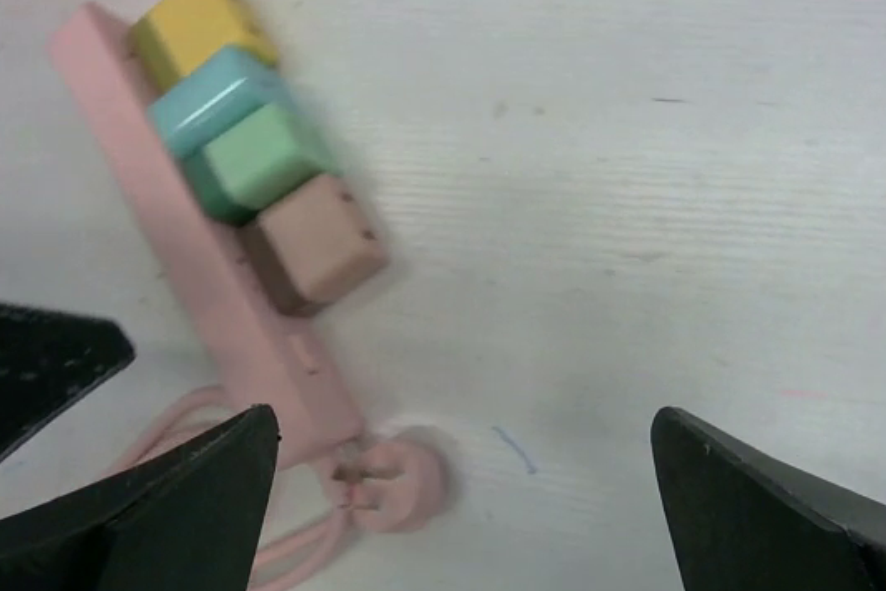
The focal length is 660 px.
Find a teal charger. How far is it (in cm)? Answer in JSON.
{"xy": [233, 83], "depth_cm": 23.7}
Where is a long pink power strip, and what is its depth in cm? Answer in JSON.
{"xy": [269, 357], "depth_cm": 23.9}
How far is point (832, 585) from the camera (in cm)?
7.6
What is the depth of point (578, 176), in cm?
24.8
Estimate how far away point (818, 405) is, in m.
0.231
